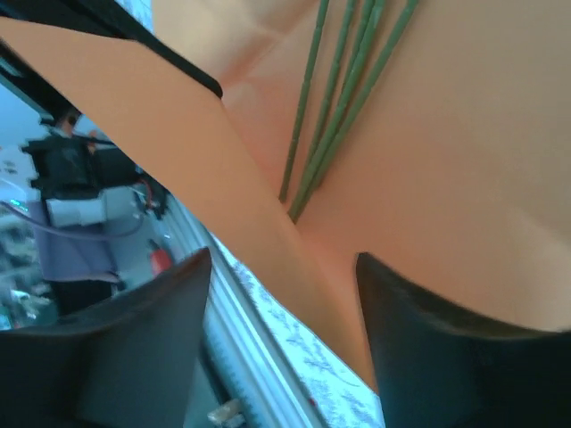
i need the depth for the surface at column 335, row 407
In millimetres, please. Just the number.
286

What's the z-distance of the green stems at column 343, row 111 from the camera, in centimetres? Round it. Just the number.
21

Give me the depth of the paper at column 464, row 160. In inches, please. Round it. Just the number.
6

